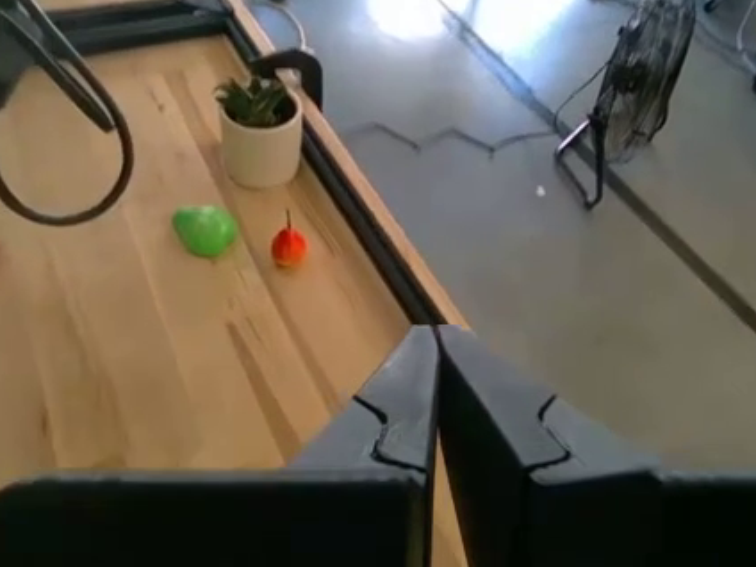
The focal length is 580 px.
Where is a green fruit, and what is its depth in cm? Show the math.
Position in the image: (205, 230)
Edge pixels: (175, 231), (238, 231)
Apparent span = 238 - 175 = 63 px
Physical span ≈ 5.4 cm
Distance from the camera = focal length · physical span / apparent span = 580 · 5.4 / 63 = 49.7 cm
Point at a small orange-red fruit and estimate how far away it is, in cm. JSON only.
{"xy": [291, 246], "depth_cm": 49.7}
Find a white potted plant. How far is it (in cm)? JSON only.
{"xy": [262, 127], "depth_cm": 53.2}
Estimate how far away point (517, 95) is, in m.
2.263
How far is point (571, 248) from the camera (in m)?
1.776
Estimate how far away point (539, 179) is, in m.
1.963
